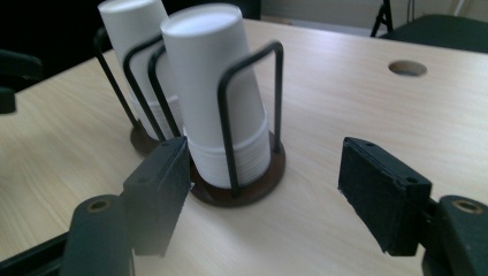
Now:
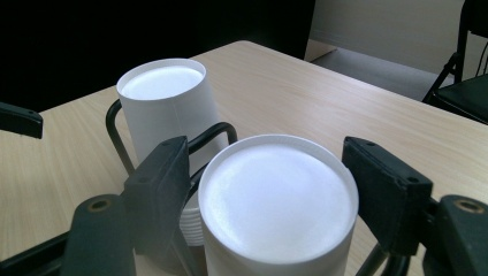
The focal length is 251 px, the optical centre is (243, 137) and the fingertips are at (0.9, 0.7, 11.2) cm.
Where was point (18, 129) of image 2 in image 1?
[21, 74]
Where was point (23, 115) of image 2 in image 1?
[24, 58]
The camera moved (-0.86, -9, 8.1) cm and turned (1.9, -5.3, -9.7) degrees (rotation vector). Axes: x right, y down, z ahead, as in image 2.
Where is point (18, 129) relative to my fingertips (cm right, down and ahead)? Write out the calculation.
In image 1: (21, 74)
Lens distortion: small
Without the rotation = (21, 74) rotated by (-1.9, 5.3, 9.7) degrees = (73, 55)
Disparity in y = 55 − 129 = -74 px
Pixels from centre = 55 − 137 = -82 px
Depth = (focal length × move down − pixels from centre × move ahead) / disparity = (251 × (-9) − (-82) × 8.1) / (-74) = (-2259 − (-664.2)) / (-74) = -1594.8 / (-74) = 21.6 cm
Right of the camera = (x − centre x) × depth / focal length = (18 − 243) × 21.6 / 251 = -19.4 cm
Down from the camera = (y − centre y) × depth / focal length = (129 − 137) × 21.6 / 251 = -0.7 cm
Offset = (right, down, depth) − fingertips = (-19.4, -0.7, 21.6) − (0.9, 0.7, 11.2) = (-20.3, -1.4, 10.4) cm
Would the fingertips close on that exact spot? no
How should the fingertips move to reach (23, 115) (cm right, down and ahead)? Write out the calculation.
In image 1: (24, 58)
Lens distortion: small
Without the rotation = (24, 58) rotated by (-1.9, 5.3, 9.7) degrees = (78, 41)
Disparity in y = 41 − 115 = -74 px
Pixels from centre = 41 − 137 = -96 px
Depth = (focal length × move down − pixels from centre × move ahead) / disparity = (251 × (-9) − (-96) × 8.1) / (-74) = (-2259 − (-777.6)) / (-74) = -1481.4 / (-74) = 20.0 cm
Right of the camera ≈ -17.7 cm
Down from the camera ≈ -1.8 cm
Offset = (right, down, depth) − fingertips = (-17.7, -1.8, 20.0) − (0.9, 0.7, 11.2) = (-18.6, -2.5, 8.8) cm
Would the fingertips close on that exact spot? no
